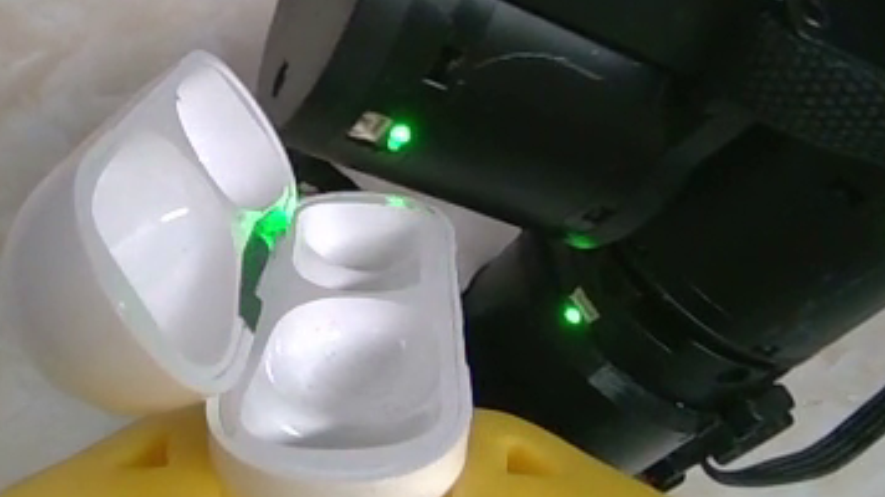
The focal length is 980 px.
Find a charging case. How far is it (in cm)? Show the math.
Location: (132, 254)
Endpoints: (58, 168), (462, 446)
Size in the image = sqrt((462 - 58)^2 + (446 - 168)^2) = 490 px
Physical size ≈ 3.7 cm
Depth = focal length * physical size / size in the image = 980 * 3.7 / 490 = 7.4 cm
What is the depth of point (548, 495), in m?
0.073
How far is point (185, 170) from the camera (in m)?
0.092
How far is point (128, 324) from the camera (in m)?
0.069
